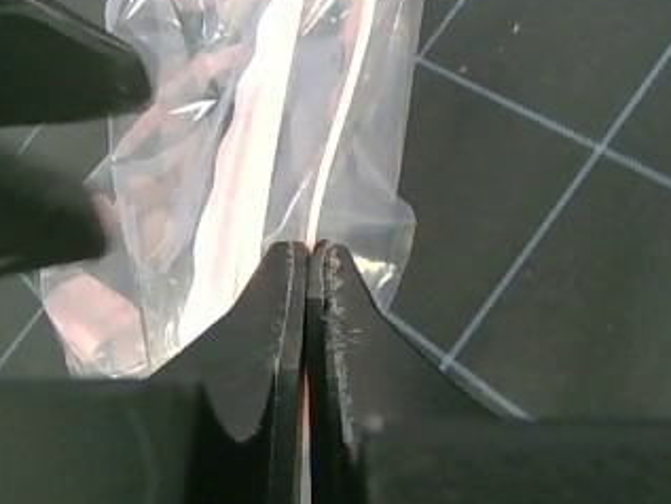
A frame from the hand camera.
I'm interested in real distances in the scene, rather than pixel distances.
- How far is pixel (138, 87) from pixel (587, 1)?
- approximately 27.5 cm
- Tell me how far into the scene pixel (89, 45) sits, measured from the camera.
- approximately 15.0 cm
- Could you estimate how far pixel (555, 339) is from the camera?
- approximately 32.6 cm
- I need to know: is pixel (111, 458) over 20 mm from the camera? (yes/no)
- yes
